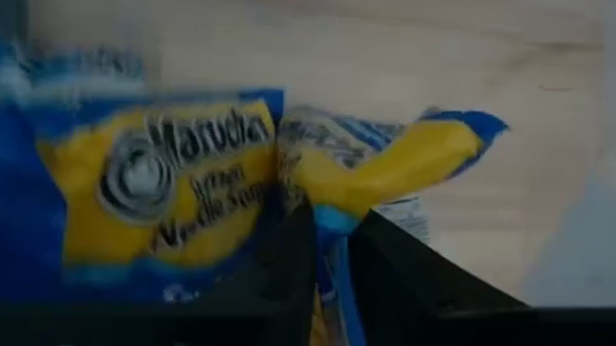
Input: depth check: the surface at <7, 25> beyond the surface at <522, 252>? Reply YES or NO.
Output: NO
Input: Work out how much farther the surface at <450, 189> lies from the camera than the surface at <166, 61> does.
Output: Roughly 4.8 centimeters
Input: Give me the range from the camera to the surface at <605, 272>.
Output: Roughly 27.1 centimeters
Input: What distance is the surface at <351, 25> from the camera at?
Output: Roughly 20.8 centimeters
